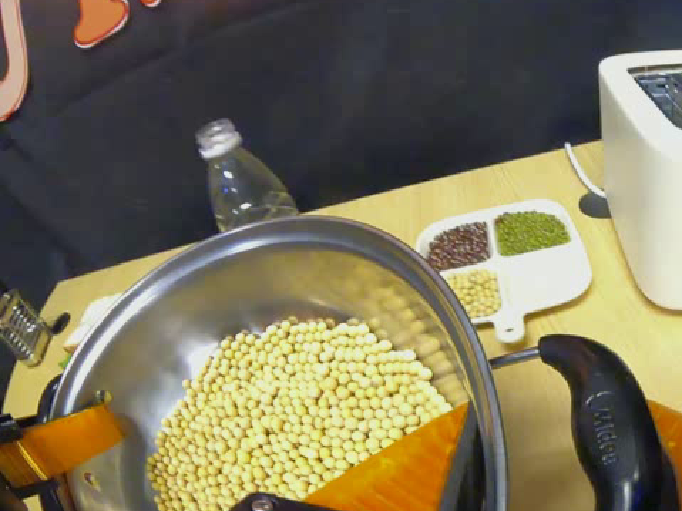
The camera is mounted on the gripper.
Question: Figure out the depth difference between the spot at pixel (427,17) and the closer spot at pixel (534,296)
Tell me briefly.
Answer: 0.156 meters behind.

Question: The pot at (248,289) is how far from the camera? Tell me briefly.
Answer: The pot at (248,289) sits about 0.252 meters away.

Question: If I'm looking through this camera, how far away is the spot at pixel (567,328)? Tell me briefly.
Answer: Somewhere near 0.296 meters.

